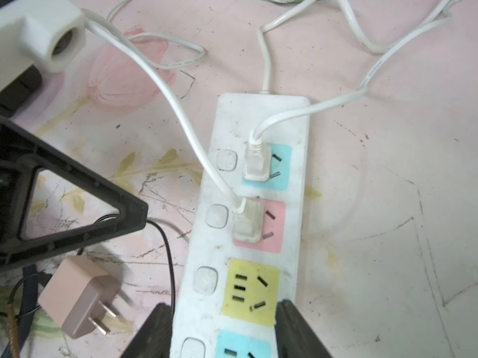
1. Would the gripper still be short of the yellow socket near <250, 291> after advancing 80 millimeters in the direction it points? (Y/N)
N
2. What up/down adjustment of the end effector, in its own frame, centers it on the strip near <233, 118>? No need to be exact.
For the arm to point straight at the strip near <233, 118>, its up/down shift in the gripper frame is 0.04 meters up.
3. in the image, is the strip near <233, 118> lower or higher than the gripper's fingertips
The strip near <233, 118> is higher in the image.
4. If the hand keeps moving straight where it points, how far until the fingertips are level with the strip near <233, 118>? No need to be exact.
About 0.14 meters, forward only.
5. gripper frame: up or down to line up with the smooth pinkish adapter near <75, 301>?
Move the gripper down.
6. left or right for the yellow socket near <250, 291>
Confirmed: right.
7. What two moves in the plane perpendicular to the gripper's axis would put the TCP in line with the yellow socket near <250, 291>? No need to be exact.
Shift 0.02 meters to the right and 0.05 meters down.
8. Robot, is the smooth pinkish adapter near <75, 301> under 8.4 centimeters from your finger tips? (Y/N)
N
